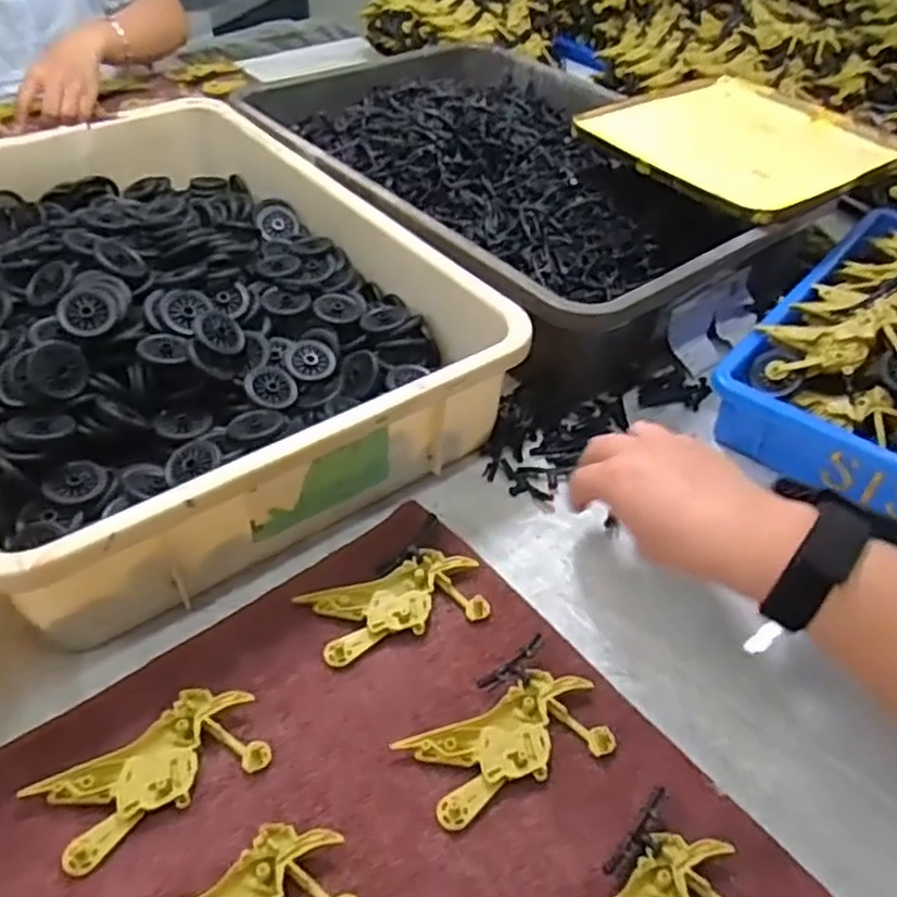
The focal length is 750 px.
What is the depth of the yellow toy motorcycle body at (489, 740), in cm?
38.3
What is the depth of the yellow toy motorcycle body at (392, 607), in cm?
44.0
